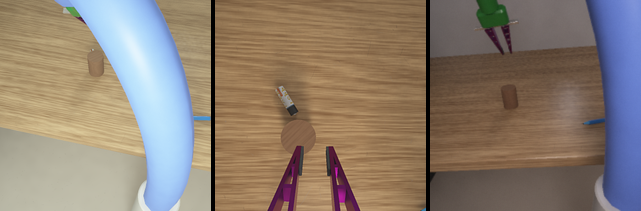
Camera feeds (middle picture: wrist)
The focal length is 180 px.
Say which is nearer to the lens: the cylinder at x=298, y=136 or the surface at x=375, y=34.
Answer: the cylinder at x=298, y=136
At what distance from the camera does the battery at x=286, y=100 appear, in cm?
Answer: Depth: 29 centimetres.
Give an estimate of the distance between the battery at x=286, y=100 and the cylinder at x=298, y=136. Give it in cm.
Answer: Approximately 8 centimetres.
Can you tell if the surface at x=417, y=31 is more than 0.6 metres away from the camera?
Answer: No.
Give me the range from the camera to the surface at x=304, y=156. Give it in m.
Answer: Roughly 0.30 metres.
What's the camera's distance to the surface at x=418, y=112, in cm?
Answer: 33 centimetres or so.
